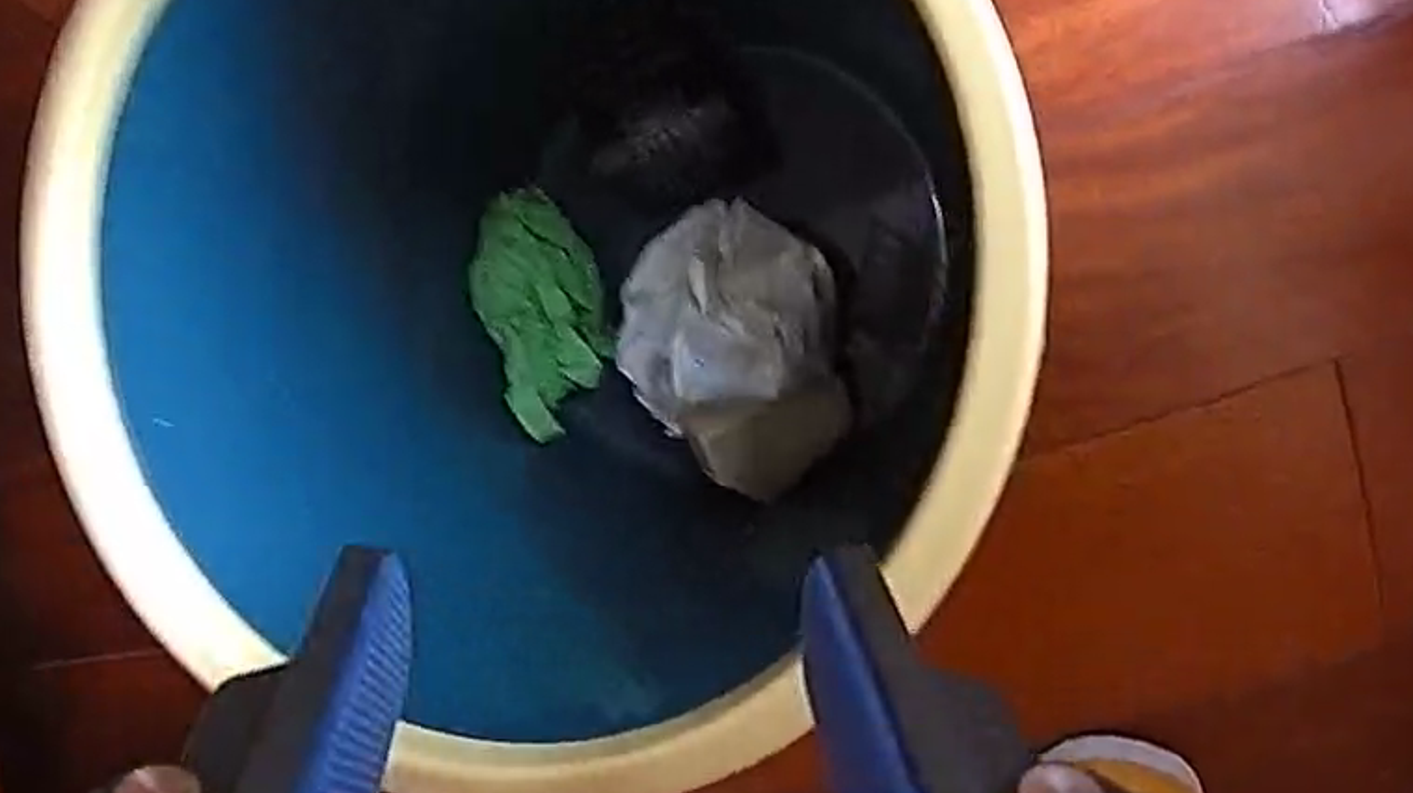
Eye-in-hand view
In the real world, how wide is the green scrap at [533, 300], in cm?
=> 5.0 cm
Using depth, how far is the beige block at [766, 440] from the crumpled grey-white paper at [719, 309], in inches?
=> 2.0 in
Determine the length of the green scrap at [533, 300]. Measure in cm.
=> 8.3 cm
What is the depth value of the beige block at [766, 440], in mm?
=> 403 mm
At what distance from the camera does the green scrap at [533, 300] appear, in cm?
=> 43.6 cm
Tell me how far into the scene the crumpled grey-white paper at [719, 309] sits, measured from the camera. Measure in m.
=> 0.403 m
